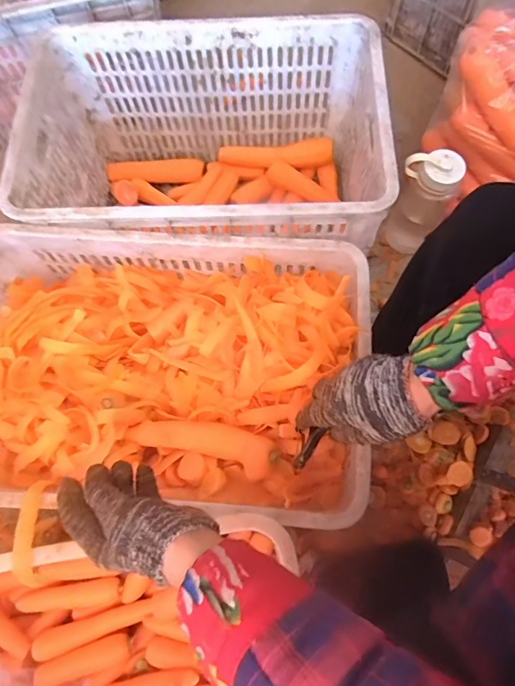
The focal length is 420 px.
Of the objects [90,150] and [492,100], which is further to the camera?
[90,150]

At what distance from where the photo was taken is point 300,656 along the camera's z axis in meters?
0.236

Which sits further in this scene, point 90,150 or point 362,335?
point 90,150

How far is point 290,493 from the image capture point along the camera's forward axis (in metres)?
0.482

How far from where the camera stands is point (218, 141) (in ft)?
2.782

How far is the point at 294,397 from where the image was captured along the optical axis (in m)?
0.496

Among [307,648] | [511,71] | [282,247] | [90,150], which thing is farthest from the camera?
[90,150]

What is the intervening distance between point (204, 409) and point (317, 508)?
7.41 inches

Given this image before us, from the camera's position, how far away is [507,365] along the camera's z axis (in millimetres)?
295

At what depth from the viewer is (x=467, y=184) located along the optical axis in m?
0.748

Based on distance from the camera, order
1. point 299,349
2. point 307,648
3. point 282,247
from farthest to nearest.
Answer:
point 282,247, point 299,349, point 307,648

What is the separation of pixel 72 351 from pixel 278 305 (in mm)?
274

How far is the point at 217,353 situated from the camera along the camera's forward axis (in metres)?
0.517

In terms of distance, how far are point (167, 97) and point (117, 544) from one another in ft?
2.437

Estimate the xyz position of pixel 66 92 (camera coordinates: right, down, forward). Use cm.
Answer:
(-31.5, -41.1, 71.7)

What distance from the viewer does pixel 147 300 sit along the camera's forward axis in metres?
0.612

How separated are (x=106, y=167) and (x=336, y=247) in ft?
1.891

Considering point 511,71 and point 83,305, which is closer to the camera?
point 83,305

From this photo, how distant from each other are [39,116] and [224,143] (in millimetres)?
333

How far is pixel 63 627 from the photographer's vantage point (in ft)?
1.929

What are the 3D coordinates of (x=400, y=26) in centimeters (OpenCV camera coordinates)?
(33.4, -73.5, 100.5)

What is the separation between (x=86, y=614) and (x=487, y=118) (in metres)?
0.967

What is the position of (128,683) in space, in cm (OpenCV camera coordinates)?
(-18.0, 47.8, 56.8)
